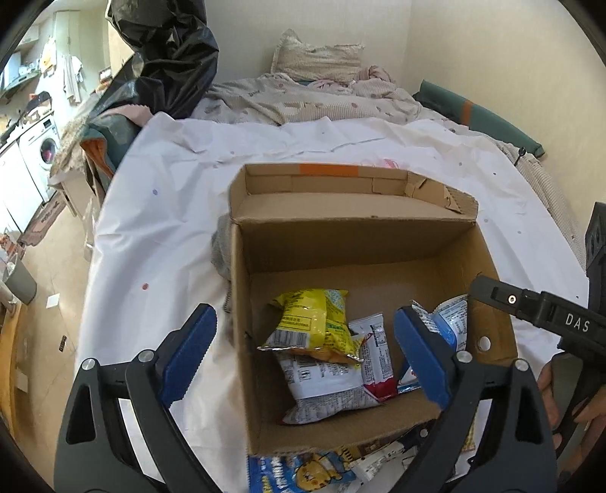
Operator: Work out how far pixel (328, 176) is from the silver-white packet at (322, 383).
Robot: 0.296 m
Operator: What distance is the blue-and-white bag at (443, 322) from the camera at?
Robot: 0.220 m
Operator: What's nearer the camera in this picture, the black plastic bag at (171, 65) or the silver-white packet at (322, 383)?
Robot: The silver-white packet
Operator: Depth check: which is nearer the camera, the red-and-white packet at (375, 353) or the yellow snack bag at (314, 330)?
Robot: The yellow snack bag
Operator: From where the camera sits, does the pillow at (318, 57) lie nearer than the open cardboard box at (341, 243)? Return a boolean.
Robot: False
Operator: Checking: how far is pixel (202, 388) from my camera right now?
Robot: 0.201 m
